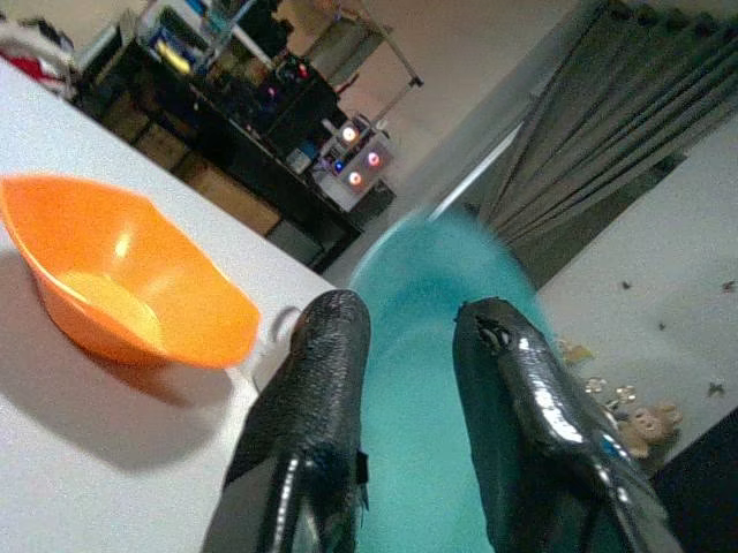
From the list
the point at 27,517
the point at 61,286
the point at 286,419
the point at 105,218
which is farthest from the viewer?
the point at 105,218

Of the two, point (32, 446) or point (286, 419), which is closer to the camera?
point (286, 419)

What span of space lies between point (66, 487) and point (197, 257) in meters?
0.230

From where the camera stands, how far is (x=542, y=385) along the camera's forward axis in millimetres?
66

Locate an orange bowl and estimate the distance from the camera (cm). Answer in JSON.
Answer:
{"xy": [121, 283], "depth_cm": 37.1}

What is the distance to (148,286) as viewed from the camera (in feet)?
1.265

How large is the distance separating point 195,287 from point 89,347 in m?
0.119

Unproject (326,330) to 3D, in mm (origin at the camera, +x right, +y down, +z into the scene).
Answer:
(-8, 9, 77)

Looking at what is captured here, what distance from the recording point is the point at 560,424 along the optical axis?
0.060 m

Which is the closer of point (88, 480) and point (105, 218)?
point (88, 480)

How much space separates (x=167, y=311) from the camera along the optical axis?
0.384 meters

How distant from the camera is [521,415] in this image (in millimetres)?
63

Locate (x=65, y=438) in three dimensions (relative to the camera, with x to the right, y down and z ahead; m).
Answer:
(-0.156, 0.082, 0.238)

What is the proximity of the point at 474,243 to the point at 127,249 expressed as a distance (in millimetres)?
300

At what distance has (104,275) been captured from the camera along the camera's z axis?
14.17 inches

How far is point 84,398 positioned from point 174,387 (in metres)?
0.073

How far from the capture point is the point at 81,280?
0.334 m

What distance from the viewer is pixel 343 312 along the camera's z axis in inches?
3.30
